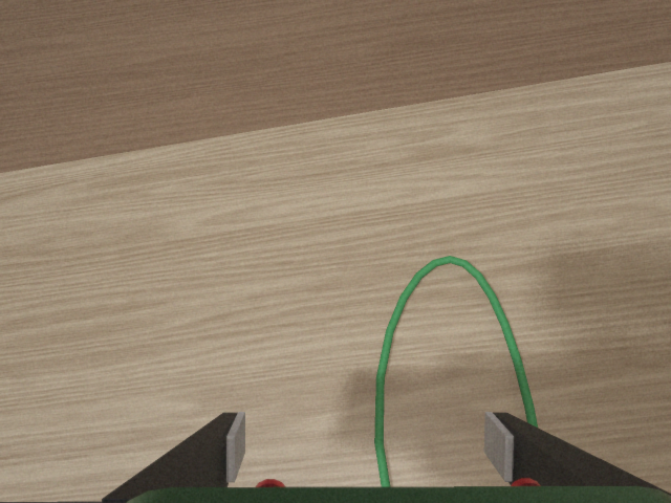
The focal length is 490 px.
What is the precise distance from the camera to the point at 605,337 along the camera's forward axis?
17.3 cm

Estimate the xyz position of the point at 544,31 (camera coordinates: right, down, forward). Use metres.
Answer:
(0.106, -0.111, 0.247)

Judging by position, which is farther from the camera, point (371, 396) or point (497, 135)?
point (497, 135)

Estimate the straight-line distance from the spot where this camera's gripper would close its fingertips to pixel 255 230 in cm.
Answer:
11.8

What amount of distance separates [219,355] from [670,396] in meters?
0.158

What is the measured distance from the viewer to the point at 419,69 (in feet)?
0.808

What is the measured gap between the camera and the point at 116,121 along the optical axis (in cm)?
25.9

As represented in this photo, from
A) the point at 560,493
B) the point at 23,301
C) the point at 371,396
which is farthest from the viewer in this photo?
the point at 23,301

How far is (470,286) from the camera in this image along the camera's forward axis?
0.188 meters

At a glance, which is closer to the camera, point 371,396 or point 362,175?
point 371,396

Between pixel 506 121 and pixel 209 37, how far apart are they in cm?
17.4

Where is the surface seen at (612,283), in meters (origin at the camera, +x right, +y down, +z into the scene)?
(0.103, 0.012, 0.181)

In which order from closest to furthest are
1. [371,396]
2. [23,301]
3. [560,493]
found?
[560,493] < [371,396] < [23,301]

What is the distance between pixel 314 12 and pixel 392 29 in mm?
49

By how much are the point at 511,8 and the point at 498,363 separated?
19.1 cm

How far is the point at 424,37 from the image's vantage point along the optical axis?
0.842ft

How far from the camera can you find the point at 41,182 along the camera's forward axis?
0.244 metres

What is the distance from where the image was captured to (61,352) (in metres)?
0.199

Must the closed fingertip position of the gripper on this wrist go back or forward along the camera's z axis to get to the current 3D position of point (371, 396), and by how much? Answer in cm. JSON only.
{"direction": "forward", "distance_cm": 5.7}

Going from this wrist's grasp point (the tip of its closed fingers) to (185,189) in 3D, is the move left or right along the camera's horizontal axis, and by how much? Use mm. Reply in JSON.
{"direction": "left", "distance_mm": 78}

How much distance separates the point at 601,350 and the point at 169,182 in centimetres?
19.5

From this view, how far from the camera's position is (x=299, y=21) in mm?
276

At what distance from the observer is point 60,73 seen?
0.283 meters

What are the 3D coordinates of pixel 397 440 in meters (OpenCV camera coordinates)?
(0.021, 0.065, 0.166)

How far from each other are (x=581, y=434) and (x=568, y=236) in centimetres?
7.4

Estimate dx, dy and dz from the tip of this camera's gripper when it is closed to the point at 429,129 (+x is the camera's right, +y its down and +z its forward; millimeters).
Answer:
(36, -100, 109)

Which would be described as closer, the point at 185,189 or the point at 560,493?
the point at 560,493
